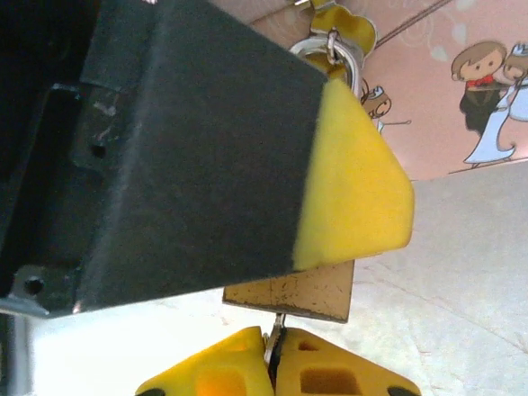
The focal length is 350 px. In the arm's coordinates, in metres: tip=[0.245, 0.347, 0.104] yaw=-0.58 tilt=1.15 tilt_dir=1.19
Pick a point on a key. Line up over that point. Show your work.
Key: at (279, 325)
Going straight down, the gripper lands at: (274, 350)
Offset right in the image ≈ 0.003 m
Offset up in the image ≈ 0.004 m
Image right, in the arm's axes = (cos(yaw), sin(yaw)) = (cos(-0.58), sin(-0.58)) = (0.836, -0.548)
Image up, in the arm's axes = (-sin(yaw), cos(yaw)) = (0.548, 0.836)
Move = offset right · image right + offset up · image up = 0.003 · (0.836, -0.548) + 0.004 · (0.548, 0.836) = (0.005, 0.002) m
Target = tip + move = (0.245, 0.347) + (0.005, 0.002) = (0.250, 0.349) m
Distance to move = √(0.005² + 0.002²) = 0.005 m
Lined up already (within 0.02 m)? 0.005 < 0.02, so yes
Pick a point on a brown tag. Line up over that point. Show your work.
Brown tag: at (296, 292)
Going straight down, the gripper lands at: (274, 350)
Offset right in the image ≈ 0.013 m
Offset up in the image ≈ 0.006 m
Image right, in the arm's axes = (cos(yaw), sin(yaw)) = (cos(-0.58), sin(-0.58)) = (0.836, -0.548)
Image up, in the arm's axes = (-sin(yaw), cos(yaw)) = (0.548, 0.836)
Move = offset right · image right + offset up · image up = 0.013 · (0.836, -0.548) + 0.006 · (0.548, 0.836) = (0.014, -0.002) m
Target = tip + move = (0.245, 0.347) + (0.014, -0.002) = (0.259, 0.345) m
Distance to move = √(0.014² + (-0.002)²) = 0.014 m
Lined up already (within 0.02 m)? 0.014 < 0.02, so yes
